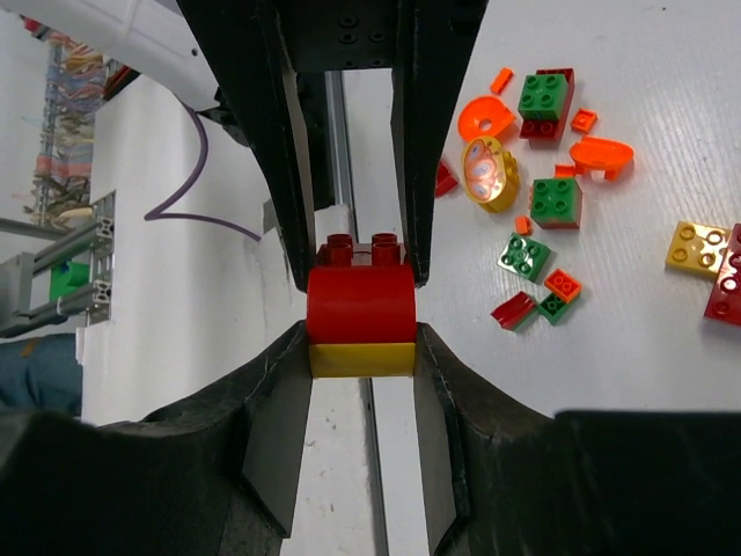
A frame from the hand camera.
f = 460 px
Input: To get the red lego brick @ [361, 284] sliding away from the yellow brick @ [698, 246], which side of it do I hit, left or right, camera view?
Output: right
Input: Relative to the red lego brick @ [361, 284], does the yellow brick @ [698, 246] belong to the background or the foreground of the shot?
Output: the background
Input: If this photo were rotated 90 degrees counterclockwise, would the red lego brick @ [361, 284] be above or below the yellow brick @ [698, 246]?
Output: below
